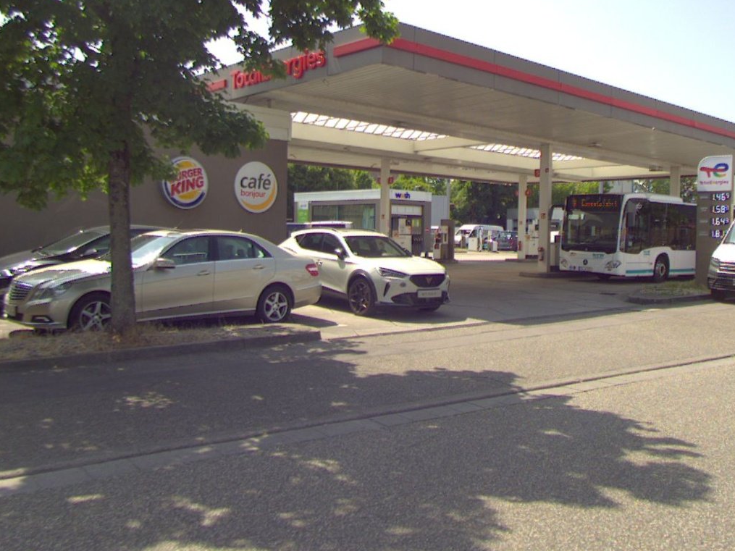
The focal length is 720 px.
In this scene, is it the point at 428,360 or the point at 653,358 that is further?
the point at 653,358

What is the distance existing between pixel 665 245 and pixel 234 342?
19782mm

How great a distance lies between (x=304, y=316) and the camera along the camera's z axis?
12.5 metres

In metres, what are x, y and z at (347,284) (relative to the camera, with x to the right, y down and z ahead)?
(-0.38, 0.16, 13.54)

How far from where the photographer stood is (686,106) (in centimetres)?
2347

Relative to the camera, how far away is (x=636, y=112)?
21293 mm

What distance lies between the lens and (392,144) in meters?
31.0

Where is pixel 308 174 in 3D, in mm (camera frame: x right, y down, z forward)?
(-6207, -10311, 76457)

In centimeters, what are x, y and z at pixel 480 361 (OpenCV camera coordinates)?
(138, 101, 879)

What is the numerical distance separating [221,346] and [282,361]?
1102 mm

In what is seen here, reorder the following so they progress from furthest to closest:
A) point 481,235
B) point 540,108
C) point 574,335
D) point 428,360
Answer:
point 481,235 > point 540,108 > point 574,335 > point 428,360

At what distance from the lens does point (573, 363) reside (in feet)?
29.3

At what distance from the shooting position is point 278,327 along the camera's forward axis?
1024 centimetres

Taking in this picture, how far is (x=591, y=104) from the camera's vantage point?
19643mm

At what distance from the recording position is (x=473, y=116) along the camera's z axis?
2230 centimetres

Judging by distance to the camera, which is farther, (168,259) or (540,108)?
(540,108)

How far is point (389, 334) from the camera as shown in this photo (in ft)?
35.3

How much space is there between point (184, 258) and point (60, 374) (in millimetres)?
4453

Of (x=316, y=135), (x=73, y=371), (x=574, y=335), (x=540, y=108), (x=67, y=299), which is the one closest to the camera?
(x=73, y=371)

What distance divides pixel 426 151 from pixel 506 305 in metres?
18.5

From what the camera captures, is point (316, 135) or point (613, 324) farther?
point (316, 135)

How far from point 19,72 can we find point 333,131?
834 inches

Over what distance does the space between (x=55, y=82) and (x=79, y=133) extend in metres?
0.67
